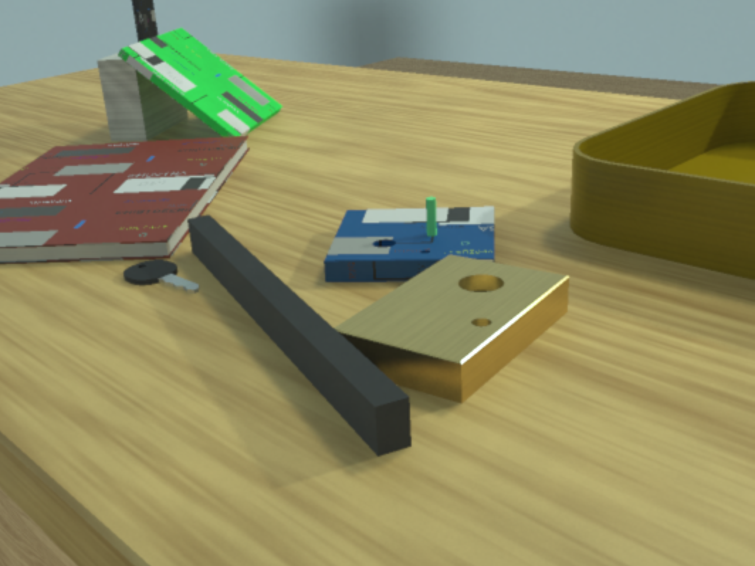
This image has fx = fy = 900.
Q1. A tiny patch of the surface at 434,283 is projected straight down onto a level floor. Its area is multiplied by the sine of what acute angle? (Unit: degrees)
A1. 90 deg

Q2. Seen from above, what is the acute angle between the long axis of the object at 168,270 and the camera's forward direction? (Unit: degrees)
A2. 45 deg

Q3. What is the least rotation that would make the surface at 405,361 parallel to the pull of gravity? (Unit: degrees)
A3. 0 deg

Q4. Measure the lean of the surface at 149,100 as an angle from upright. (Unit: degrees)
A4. 0 deg

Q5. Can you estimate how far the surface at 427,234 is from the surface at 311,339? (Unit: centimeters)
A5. 13 centimetres

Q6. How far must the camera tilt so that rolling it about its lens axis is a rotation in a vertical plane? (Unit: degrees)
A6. 23 deg

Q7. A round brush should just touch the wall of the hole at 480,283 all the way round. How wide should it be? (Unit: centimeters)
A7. 2 centimetres

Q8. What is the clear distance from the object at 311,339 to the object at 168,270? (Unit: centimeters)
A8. 1 centimetre

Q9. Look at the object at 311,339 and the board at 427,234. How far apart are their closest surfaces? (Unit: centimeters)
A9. 3 centimetres

